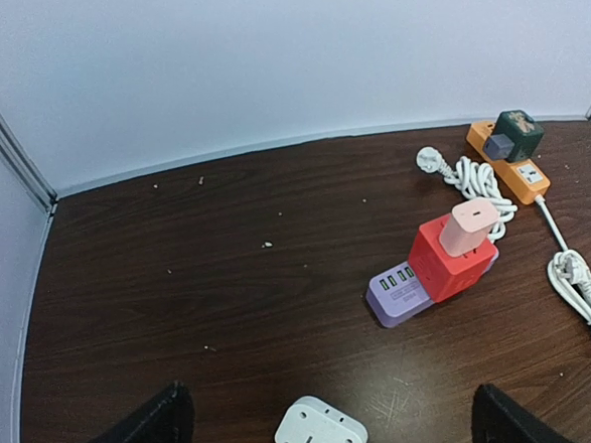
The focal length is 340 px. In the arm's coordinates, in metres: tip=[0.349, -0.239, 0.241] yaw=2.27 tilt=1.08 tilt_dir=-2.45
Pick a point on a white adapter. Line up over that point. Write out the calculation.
White adapter: pixel (314, 432)
Spot straight below the gripper: (329, 433)
Error right in the image ≈ -0.011 m
Error up in the image ≈ 0.001 m
Image right, in the arm's axes = (cos(yaw), sin(yaw)) = (cos(2.27), sin(2.27)) = (-0.644, 0.765)
Image up, in the arm's axes = (-sin(yaw), cos(yaw)) = (-0.765, -0.644)
Move = error right × image right + error up × image up = -0.011 × (-0.644, 0.765) + 0.001 × (-0.765, -0.644) = (0.006, -0.009) m
Target = tip + move = (0.349, -0.239) + (0.006, -0.009) = (0.355, -0.248) m
Length of the move = √(0.006² + (-0.009)²) = 0.011 m
Lined up before the move (within 0.02 m)? 0.011 < 0.02, so yes
